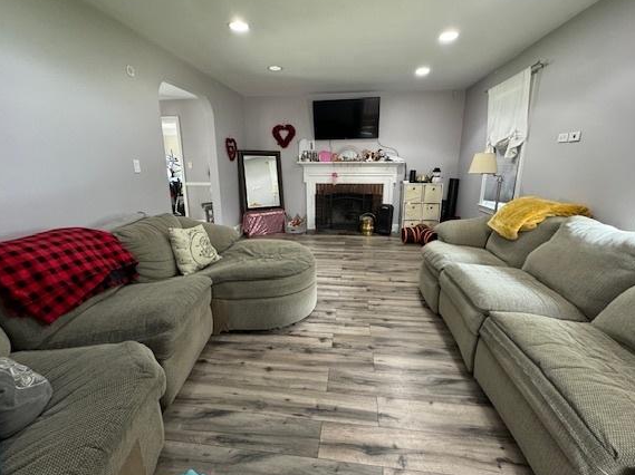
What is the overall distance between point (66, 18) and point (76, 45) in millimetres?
153

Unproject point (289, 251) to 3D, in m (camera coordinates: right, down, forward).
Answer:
(-0.24, 0.12, 2.48)

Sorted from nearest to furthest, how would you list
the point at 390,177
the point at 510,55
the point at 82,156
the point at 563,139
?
the point at 82,156 → the point at 563,139 → the point at 510,55 → the point at 390,177

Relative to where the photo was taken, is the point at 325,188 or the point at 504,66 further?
the point at 325,188

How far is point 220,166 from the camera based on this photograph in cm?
429

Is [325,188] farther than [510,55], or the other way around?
[325,188]

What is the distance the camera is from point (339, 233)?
5233 millimetres

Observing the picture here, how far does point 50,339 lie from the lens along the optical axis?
1.37 m

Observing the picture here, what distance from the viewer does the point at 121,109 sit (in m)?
2.40

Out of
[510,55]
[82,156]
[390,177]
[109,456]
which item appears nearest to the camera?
[109,456]

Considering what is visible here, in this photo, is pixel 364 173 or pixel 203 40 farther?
pixel 364 173

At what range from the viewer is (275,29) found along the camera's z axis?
2.49m

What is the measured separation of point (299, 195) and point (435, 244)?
10.7 ft

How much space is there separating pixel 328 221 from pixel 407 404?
4206 millimetres

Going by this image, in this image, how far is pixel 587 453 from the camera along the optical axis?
0.88 meters

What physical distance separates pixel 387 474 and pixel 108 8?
3.46 metres

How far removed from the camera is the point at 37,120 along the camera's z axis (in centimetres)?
175

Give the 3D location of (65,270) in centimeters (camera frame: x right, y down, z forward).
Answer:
(-136, 18, 154)

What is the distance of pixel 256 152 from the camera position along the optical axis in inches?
198

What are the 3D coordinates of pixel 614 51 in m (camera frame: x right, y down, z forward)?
(2.09, -1.31, 1.99)

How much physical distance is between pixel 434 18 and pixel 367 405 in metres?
2.91

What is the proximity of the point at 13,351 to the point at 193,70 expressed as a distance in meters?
3.40

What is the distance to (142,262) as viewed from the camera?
2.01 meters
